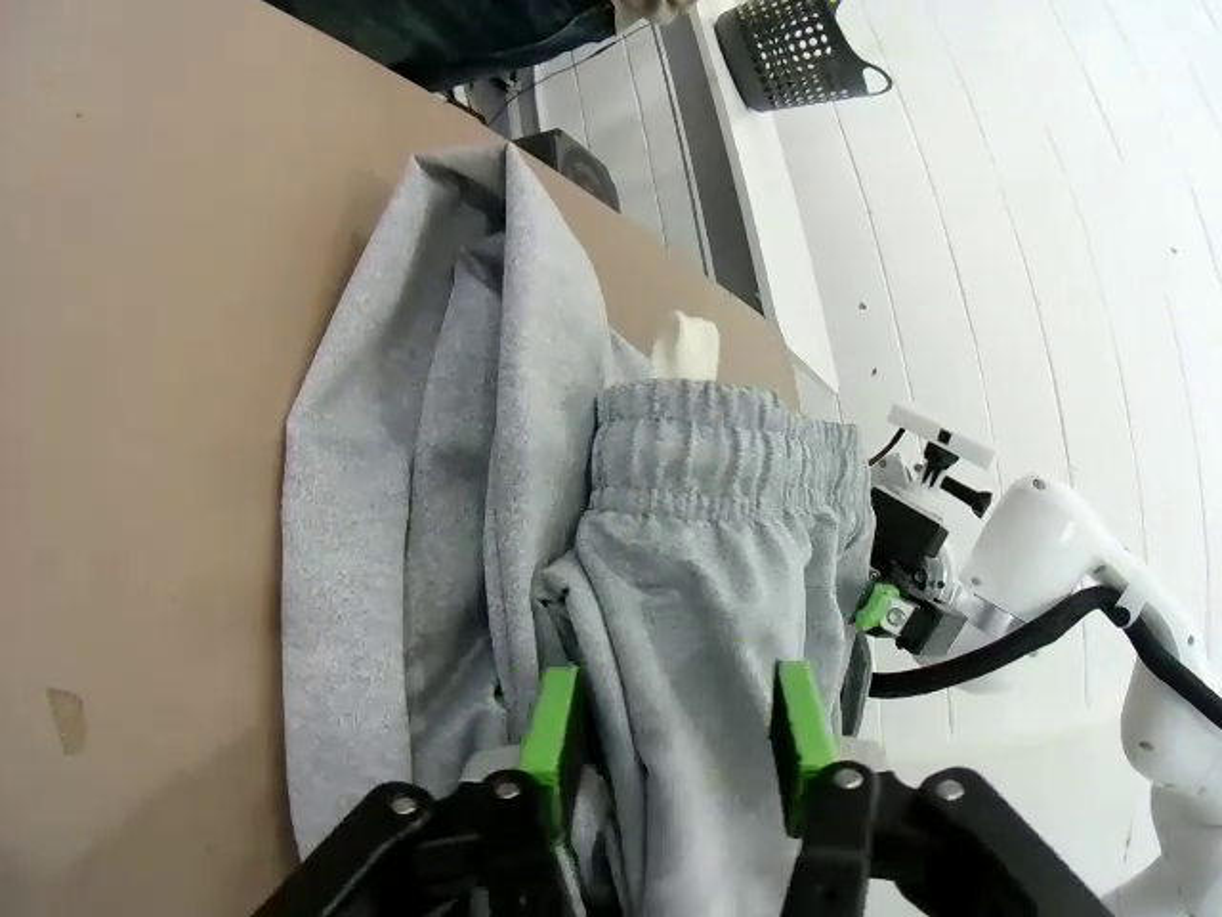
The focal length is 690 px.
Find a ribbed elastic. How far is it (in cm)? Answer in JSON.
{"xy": [694, 449], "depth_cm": 15.7}
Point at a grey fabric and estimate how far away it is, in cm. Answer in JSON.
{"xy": [715, 564], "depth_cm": 15.0}
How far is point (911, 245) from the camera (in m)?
1.630
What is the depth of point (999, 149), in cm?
151.1
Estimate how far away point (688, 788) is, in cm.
12.9
